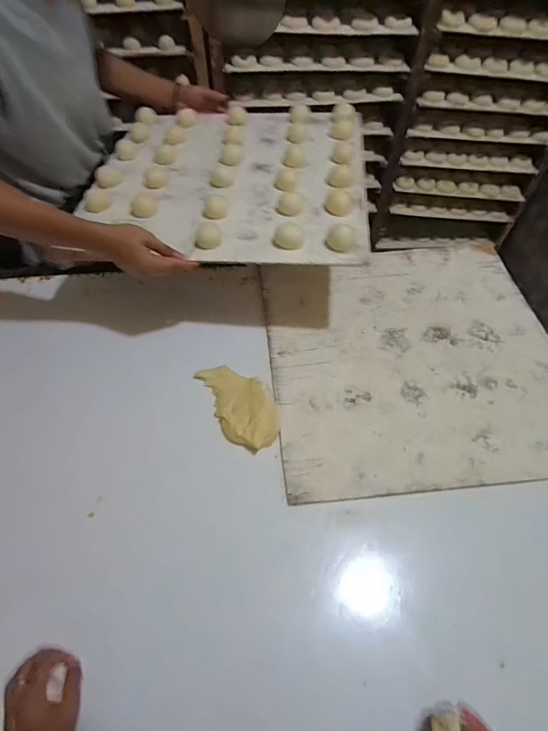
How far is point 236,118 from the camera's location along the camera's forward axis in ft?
3.122

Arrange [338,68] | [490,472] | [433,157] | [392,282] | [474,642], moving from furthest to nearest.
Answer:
[433,157] > [338,68] > [392,282] > [490,472] > [474,642]

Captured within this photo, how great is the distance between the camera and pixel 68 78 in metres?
0.742

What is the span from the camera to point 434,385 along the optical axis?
0.723 metres

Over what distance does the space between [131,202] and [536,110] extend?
144.7cm

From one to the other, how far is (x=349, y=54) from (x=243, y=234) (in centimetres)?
91.3

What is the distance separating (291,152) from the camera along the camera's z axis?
803 millimetres

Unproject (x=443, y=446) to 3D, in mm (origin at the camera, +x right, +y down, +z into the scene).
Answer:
(292, 140, 661)

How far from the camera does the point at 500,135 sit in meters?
1.403

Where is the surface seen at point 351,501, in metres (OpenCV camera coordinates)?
(0.125, 0.217, 0.615)

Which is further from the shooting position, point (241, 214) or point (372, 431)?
point (241, 214)

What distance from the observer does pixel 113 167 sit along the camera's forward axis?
82.9cm

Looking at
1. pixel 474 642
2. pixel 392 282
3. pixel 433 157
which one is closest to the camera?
pixel 474 642

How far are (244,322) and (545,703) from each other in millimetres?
807

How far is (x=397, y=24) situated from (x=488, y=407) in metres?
1.132

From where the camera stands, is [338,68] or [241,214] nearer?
[241,214]

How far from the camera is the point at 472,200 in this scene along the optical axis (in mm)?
1576

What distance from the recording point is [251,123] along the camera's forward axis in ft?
3.149

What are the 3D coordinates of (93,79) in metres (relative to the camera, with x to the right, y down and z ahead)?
(-0.382, -0.604, 0.812)

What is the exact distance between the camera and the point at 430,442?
663 mm

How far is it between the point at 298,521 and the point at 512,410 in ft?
1.420

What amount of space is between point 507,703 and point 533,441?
0.374 meters
